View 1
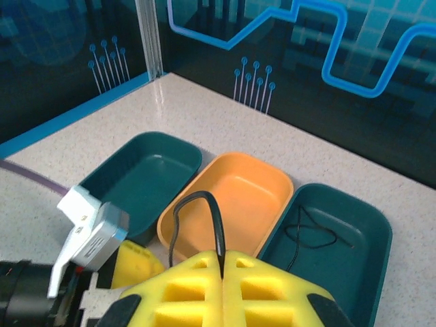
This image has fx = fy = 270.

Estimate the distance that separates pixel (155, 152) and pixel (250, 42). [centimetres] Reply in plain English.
The straight-line distance between pixel (155, 152) and pixel (250, 42) is 35.8 centimetres.
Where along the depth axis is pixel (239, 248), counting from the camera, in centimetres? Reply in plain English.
Looking through the camera, pixel (239, 248) is about 46.3 centimetres away.
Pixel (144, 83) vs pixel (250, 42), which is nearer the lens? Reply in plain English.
Out of pixel (144, 83) and pixel (250, 42), closest to the camera is pixel (250, 42).
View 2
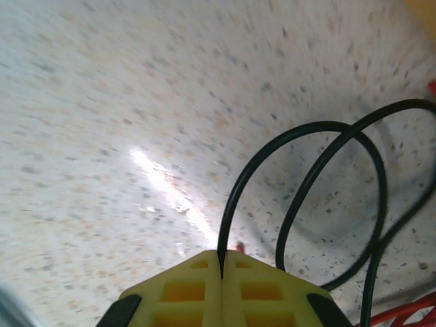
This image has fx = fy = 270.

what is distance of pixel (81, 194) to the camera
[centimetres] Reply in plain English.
The camera's distance to pixel (81, 194) comes out to 13.6 centimetres.
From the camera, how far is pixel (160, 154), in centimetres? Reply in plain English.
From the lens, pixel (160, 154) is about 12.5 centimetres away.
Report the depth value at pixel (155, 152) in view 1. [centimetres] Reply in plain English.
Looking through the camera, pixel (155, 152) in view 1 is about 60.2 centimetres away.
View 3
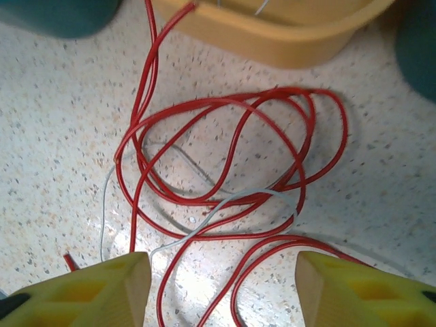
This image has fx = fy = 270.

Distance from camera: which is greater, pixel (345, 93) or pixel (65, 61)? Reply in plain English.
Measured from the camera, the farther of pixel (345, 93) and pixel (65, 61) is pixel (65, 61).
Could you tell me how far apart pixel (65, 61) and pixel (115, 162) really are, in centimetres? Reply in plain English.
Between pixel (65, 61) and pixel (115, 162), the distance is 9.4 centimetres.
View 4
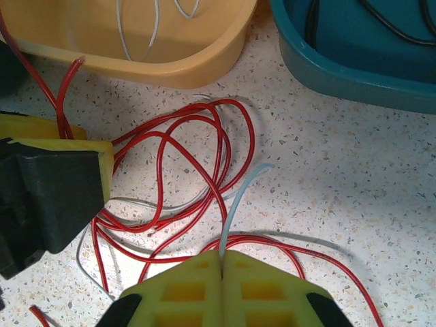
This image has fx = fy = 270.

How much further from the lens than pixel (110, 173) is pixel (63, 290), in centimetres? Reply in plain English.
Relative to pixel (110, 173), pixel (63, 290) is further back by 4.1 centimetres.
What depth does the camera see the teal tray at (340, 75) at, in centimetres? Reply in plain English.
The teal tray at (340, 75) is at a depth of 11.9 centimetres.
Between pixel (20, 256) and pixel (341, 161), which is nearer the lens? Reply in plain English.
In this photo, of pixel (341, 161) and pixel (20, 256), the one closer to the camera is pixel (20, 256).
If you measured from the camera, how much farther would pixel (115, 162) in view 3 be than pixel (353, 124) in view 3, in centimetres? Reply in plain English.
The additional distance from the camera to pixel (115, 162) in view 3, beyond pixel (353, 124) in view 3, is 2.6 centimetres.
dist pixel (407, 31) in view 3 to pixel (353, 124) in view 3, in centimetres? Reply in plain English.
Pixel (407, 31) in view 3 and pixel (353, 124) in view 3 are 5.6 centimetres apart.
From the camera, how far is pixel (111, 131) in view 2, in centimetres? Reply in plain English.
Pixel (111, 131) in view 2 lies at roughly 12.6 centimetres from the camera.
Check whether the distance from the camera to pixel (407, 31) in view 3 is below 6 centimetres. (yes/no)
No
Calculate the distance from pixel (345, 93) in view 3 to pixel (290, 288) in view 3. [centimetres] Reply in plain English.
Taking depth into account, pixel (345, 93) in view 3 and pixel (290, 288) in view 3 are 13.0 centimetres apart.
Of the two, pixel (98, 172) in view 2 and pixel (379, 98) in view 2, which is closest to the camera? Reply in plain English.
Between pixel (98, 172) in view 2 and pixel (379, 98) in view 2, the one closer to the camera is pixel (379, 98) in view 2.
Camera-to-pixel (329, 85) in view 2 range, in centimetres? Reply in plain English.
Pixel (329, 85) in view 2 sits 10.7 centimetres from the camera.
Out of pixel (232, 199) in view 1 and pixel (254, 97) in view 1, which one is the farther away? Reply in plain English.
Checking pixel (232, 199) in view 1 against pixel (254, 97) in view 1, the farther from the camera turns out to be pixel (254, 97) in view 1.
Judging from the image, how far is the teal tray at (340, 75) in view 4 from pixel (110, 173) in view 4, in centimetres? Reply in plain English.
Straight-line distance, the teal tray at (340, 75) in view 4 to pixel (110, 173) in view 4: 13.6 centimetres.
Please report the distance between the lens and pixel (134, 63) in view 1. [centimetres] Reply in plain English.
Looking through the camera, pixel (134, 63) in view 1 is about 85.3 centimetres away.
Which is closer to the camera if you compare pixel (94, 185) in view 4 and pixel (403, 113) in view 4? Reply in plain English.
Comparing pixel (94, 185) in view 4 and pixel (403, 113) in view 4, the smaller distance from the camera belongs to pixel (94, 185) in view 4.
